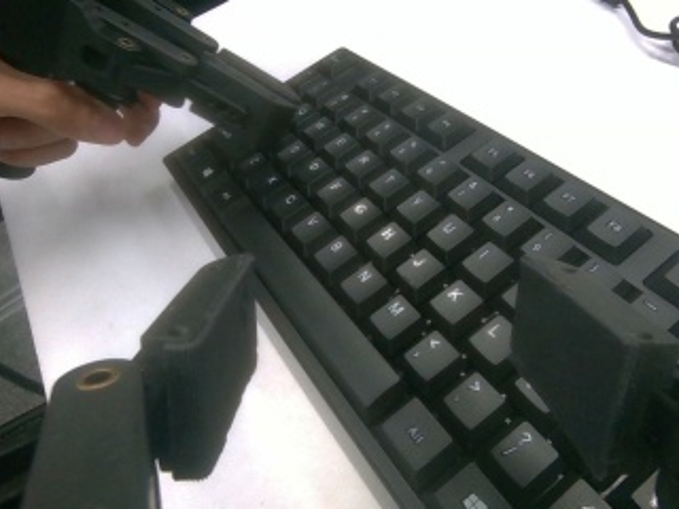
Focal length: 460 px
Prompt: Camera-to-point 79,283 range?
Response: 234 millimetres.

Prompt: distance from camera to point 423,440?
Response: 134 millimetres.

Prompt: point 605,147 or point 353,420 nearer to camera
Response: Point 353,420.

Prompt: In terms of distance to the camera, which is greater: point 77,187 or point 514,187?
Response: Point 77,187.

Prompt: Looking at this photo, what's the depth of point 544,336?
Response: 85 millimetres.

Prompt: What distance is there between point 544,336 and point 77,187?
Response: 287 millimetres.

